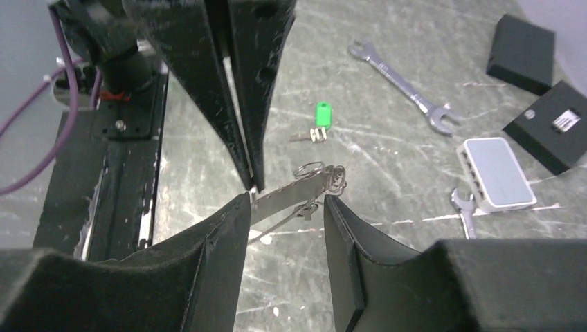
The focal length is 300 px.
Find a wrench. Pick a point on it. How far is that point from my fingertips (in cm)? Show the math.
Where the fingertips would meet: pixel (287, 202), depth ≈ 14.9 cm
Wrench: pixel (361, 50), depth ≈ 51.5 cm
Forward = object depth - fingertip depth = 51.5 - 14.9 = 36.6 cm
Right of the fingertips ≈ 11.4 cm
Down from the fingertips ≈ -21.6 cm
Straight-line distance = √(forward² + right² + down²) = √(36.6² + 11.4² + (-21.6)²) = 44.0 cm
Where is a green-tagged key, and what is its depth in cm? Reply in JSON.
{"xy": [322, 106], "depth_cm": 45.2}
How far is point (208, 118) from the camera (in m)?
0.137
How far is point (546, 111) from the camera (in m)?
0.469
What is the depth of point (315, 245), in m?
0.357
